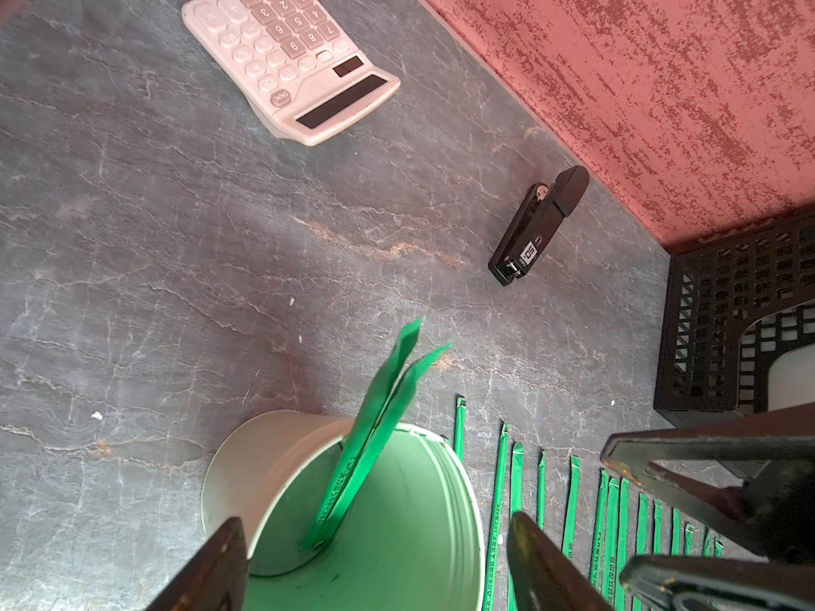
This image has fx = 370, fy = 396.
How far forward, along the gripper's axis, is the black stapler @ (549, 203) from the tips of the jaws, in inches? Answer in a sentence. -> Along the tool axis, the black stapler @ (549, 203) sits beyond the tool tip by 13.8 inches.
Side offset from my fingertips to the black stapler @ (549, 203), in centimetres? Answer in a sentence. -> To be in line with the black stapler @ (549, 203), the fingertips should slide 18.8 centimetres right.
